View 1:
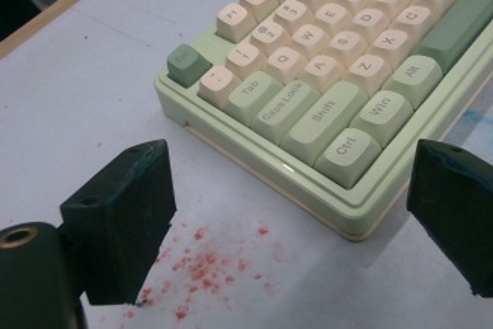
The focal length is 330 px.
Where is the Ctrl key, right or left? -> right
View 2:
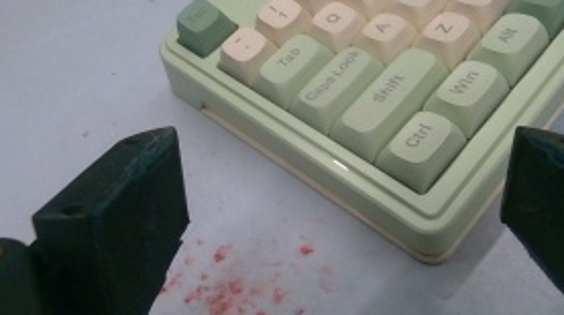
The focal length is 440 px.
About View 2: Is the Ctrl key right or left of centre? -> right
